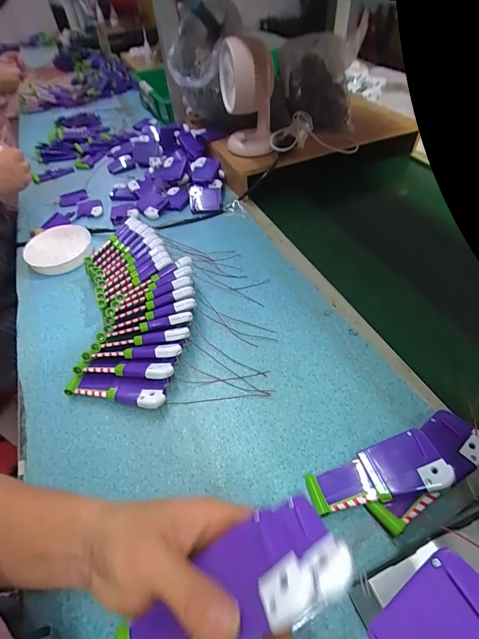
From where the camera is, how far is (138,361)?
400mm

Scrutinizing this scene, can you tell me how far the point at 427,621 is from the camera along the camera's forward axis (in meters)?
0.148

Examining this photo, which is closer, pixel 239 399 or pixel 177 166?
pixel 239 399

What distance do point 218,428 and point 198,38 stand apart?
0.799 metres

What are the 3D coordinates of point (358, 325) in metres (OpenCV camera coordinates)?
(0.160, 0.008, 0.454)

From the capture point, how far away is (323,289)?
0.499 m

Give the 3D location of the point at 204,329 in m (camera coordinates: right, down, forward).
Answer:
(-0.048, 0.013, 0.462)

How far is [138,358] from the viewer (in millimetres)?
402

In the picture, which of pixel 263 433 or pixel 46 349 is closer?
pixel 263 433

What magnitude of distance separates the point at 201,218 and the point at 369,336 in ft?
1.301

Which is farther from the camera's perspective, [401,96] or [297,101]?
[401,96]

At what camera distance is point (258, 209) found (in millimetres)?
650

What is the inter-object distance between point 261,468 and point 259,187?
515mm

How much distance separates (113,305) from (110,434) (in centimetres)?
17.1

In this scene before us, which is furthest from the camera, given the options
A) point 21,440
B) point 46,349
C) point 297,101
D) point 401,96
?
point 401,96

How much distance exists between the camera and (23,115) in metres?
1.230

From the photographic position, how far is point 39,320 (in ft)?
1.631

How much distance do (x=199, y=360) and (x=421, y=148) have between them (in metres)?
0.739

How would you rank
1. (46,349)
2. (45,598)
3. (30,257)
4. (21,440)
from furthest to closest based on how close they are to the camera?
(30,257) → (46,349) → (21,440) → (45,598)

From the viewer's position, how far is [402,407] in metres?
0.369

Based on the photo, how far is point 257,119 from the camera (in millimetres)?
681

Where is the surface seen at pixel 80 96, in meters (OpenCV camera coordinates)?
(-0.638, -0.897, 1.357)

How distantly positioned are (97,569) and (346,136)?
80.6cm
